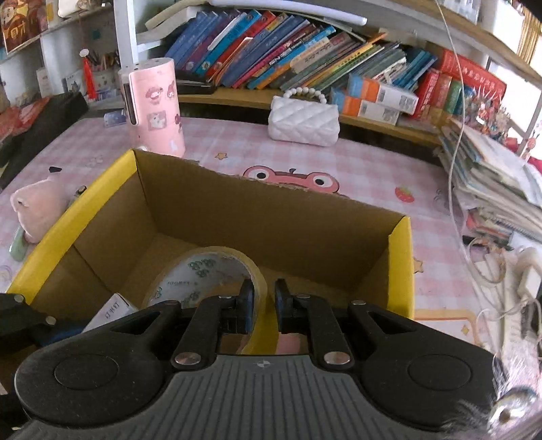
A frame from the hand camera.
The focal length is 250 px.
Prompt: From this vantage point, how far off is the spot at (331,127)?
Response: 0.400 metres.

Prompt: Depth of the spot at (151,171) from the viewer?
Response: 0.212 metres.

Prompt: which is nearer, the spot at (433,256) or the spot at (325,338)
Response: The spot at (325,338).

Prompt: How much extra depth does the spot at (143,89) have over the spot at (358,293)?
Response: 0.051 metres.

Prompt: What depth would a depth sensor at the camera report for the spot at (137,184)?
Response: 0.223 metres.

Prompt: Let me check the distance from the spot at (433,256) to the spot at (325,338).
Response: 0.309 metres.

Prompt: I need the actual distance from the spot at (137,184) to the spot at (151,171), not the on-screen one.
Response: 0.025 metres.

